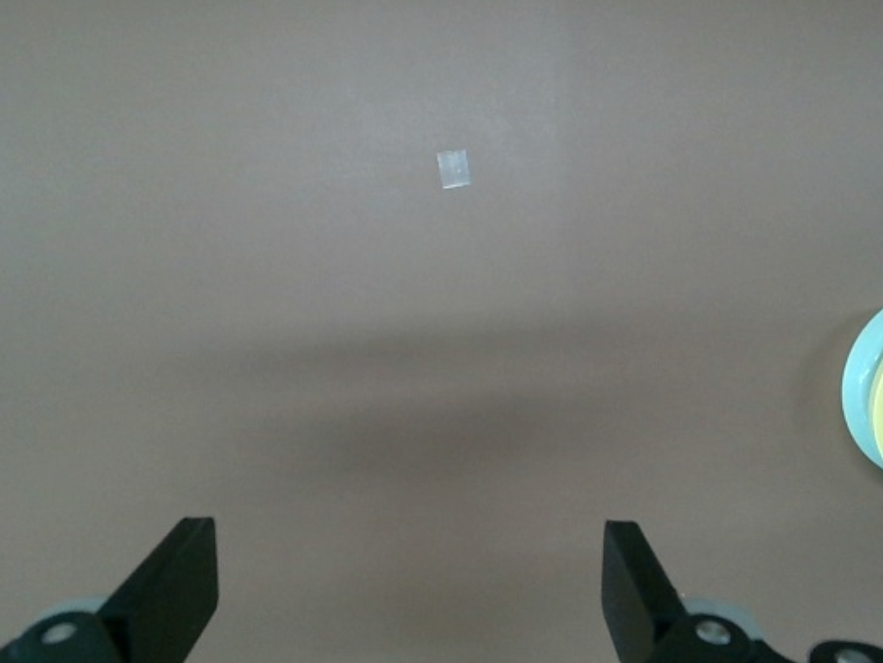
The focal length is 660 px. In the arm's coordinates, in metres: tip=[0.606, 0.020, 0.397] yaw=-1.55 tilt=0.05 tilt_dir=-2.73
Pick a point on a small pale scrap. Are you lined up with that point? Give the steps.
Small pale scrap: at (453, 161)
Spot straight below the gripper: (432, 297)
Error right in the image ≈ 0.020 m
Error up in the image ≈ 0.115 m
Image right, in the arm's axes = (cos(yaw), sin(yaw)) = (cos(-1.55), sin(-1.55)) = (0.021, -1.000)
Image up, in the arm's axes = (-sin(yaw), cos(yaw)) = (1.000, 0.021)
Move = error right * image right + error up * image up = 0.020 * (0.021, -1.000) + 0.115 * (1.000, 0.021) = (0.115, -0.018) m
Goal = tip + move = (0.606, 0.020) + (0.115, -0.018) = (0.721, 0.002) m
Distance to move = sqrt(0.115^2 + (-0.018)^2) = 0.116 m
Lined up (within 0.02 m)? 0.116 >= 0.02, so no
